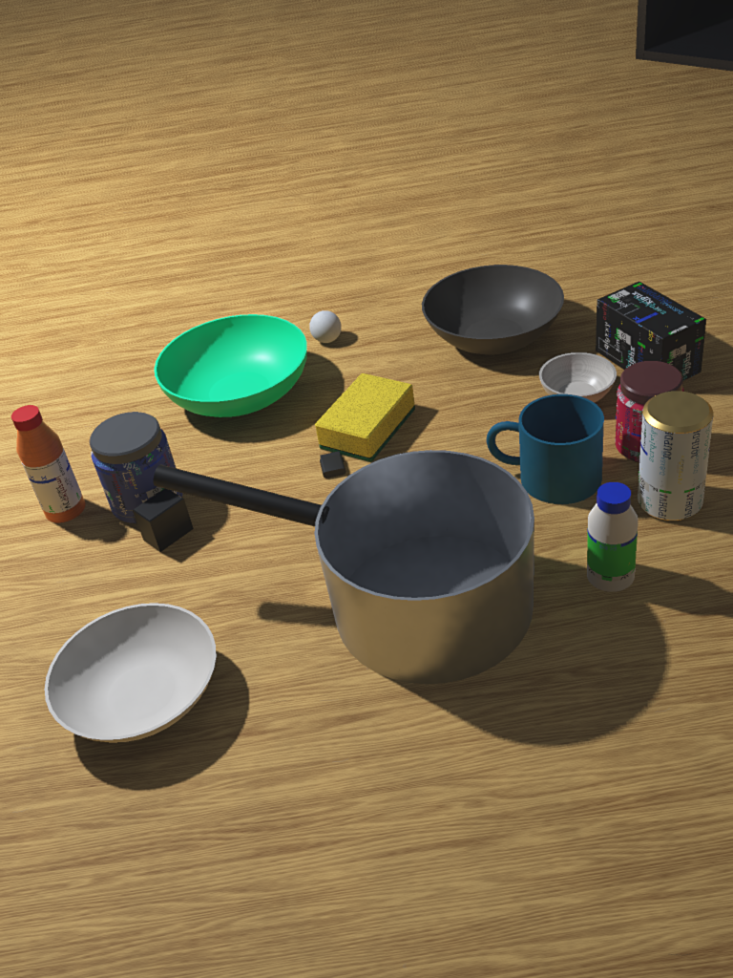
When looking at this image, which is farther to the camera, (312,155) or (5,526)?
(312,155)

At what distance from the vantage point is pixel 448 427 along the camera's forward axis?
122.7 centimetres

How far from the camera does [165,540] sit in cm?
112.0

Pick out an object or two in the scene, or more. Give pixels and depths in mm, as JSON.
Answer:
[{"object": "sponge", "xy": [366, 416], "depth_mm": 1200}, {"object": "mug", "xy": [556, 462], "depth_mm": 1065}]

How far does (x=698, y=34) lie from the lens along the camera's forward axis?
2.06 meters

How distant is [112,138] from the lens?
6.826 ft

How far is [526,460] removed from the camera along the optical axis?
1.09 meters

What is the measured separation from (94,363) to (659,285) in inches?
30.83

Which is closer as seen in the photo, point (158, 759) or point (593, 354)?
point (158, 759)

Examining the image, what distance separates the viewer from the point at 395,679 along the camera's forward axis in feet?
3.12

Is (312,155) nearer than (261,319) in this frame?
No

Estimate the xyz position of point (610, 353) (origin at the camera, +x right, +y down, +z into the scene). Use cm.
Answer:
(30.2, -16.7, 128.1)

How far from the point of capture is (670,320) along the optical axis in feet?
3.95

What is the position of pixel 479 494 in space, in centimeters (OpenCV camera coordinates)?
(11.2, 0.5, 102.4)

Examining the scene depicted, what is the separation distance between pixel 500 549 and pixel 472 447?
181 millimetres

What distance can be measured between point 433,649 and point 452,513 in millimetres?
191

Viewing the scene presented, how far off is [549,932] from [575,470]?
474 mm

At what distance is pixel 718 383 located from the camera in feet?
4.02
